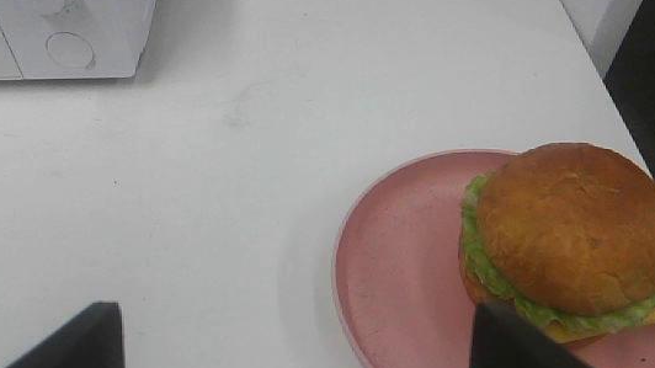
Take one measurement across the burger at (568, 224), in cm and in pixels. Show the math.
True size ≈ 10.9 cm
Opposite edges: (568, 143), (568, 341)
Size in pixels = 341 − 143 = 198 px
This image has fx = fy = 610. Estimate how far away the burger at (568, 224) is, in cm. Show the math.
Distance = focal length × true size / size in pixels = 610 × 10.9 / 198 = 33.6 cm
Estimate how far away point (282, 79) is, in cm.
52.8
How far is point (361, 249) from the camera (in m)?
0.410
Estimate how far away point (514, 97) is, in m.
0.505
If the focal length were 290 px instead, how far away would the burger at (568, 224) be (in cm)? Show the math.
Distance = focal length × true size / size in pixels = 290 × 10.9 / 198 = 16.0 cm
